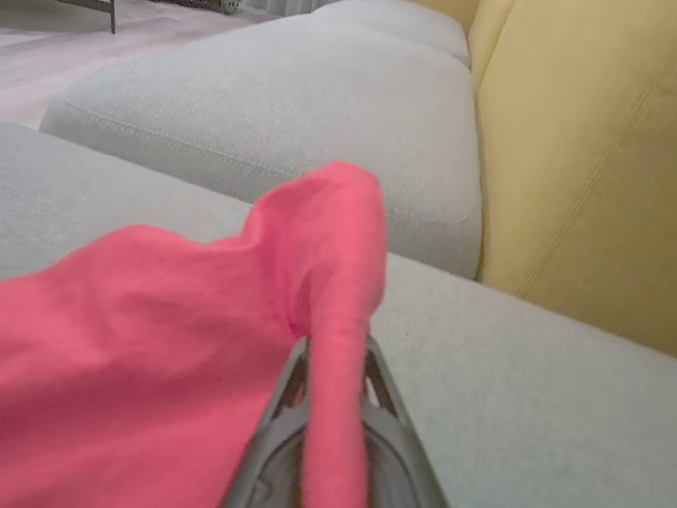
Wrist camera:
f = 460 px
1. Find the real distance, not the image one, between the yellow backrest at (x=667, y=125) and pixel (x=452, y=246). Round it. Write numbers in words.
nine inches
2. How much distance separates the camera from pixel (x=532, y=299)? Round it. Write numbers in words.
nineteen inches
3. Depth of the yellow backrest at (x=667, y=125) from the viewer? Round it. Write numbers in words.
fifteen inches
4. I want to know how far pixel (x=627, y=404) is from the camera. Round it. Write numbers in words.
eleven inches
5. Looking at this photo, what's the depth of pixel (x=547, y=414)? Round it. Write numbers in words.
nine inches
6. Is pixel (x=23, y=228) more remote from the camera than pixel (x=521, y=254)?
no
7. Estimate the camera's range to pixel (x=452, y=246). Round it. Write numbers in words.
twenty-one inches
8. What distance is there between pixel (x=23, y=228) and pixel (x=547, y=414)? Round it. Write numbers in words.
twelve inches
